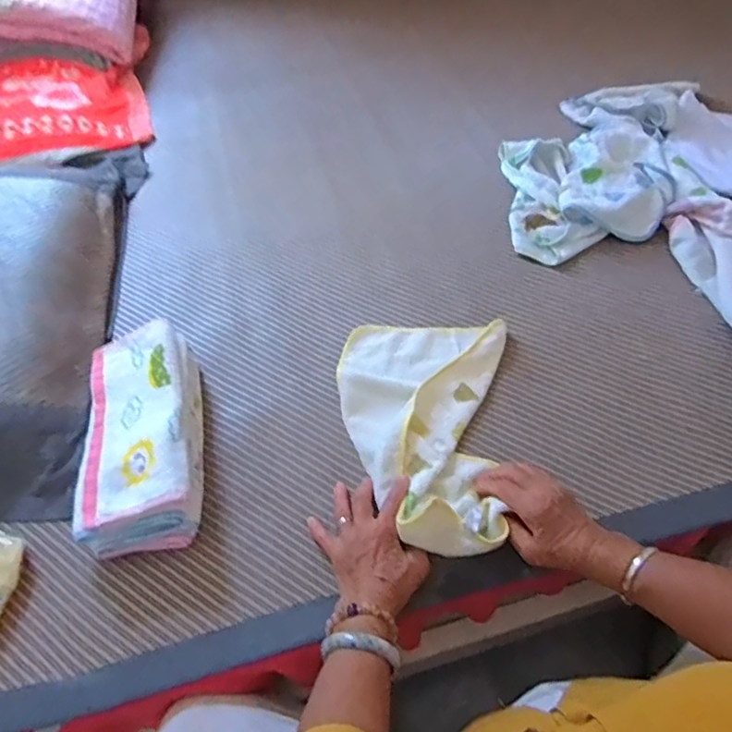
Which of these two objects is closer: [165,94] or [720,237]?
[720,237]

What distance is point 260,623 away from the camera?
563 millimetres

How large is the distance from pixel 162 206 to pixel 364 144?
1.289 ft

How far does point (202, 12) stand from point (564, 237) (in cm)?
128.7

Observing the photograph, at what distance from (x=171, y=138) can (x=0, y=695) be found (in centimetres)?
96.6

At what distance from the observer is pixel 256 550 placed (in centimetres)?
61.4

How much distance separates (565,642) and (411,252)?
2.189 feet

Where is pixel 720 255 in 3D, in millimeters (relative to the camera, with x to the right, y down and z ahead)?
(504, -157, 775)

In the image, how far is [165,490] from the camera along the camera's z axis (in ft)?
1.844

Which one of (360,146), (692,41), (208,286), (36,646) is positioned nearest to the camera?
(36,646)

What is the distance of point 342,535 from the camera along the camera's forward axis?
1.938 feet

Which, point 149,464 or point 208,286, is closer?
point 149,464

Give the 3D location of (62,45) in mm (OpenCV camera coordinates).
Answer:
(-659, -696, 1184)

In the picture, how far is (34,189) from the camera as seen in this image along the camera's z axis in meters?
0.873

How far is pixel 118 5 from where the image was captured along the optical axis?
4.052 feet

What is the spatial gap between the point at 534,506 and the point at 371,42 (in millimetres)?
1169

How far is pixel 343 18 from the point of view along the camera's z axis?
4.708ft

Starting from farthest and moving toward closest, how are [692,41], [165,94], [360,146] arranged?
[692,41], [165,94], [360,146]

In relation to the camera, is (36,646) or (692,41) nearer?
(36,646)

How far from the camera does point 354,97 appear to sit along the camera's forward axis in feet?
3.743

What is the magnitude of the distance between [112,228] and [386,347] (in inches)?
20.46

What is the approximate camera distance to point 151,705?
1.802 ft

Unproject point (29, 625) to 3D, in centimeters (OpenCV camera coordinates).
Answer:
(-35.7, 27.5, 57.7)
